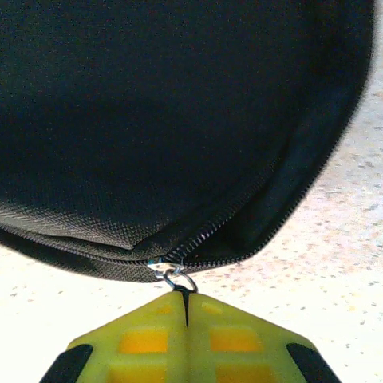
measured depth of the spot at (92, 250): 15cm
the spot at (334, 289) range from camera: 19cm
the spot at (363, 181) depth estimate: 20cm
